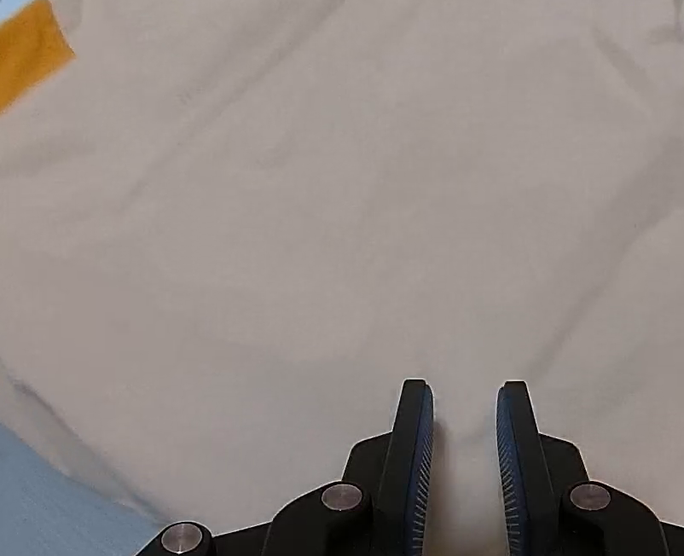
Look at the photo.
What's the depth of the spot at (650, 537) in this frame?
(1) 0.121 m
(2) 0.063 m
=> 2
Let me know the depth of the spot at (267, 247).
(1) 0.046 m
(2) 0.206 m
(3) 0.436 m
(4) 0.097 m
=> 2
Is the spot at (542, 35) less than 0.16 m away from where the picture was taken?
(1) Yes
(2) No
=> 2
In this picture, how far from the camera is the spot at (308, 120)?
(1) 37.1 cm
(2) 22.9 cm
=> 2
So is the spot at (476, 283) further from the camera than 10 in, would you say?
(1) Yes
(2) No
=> 2
